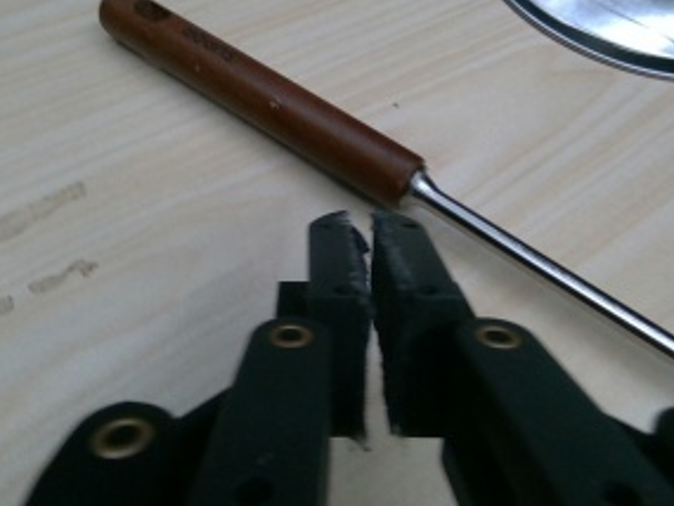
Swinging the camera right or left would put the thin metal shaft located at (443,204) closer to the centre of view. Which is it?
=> Right.
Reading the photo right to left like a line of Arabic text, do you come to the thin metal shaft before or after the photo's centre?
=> Before.
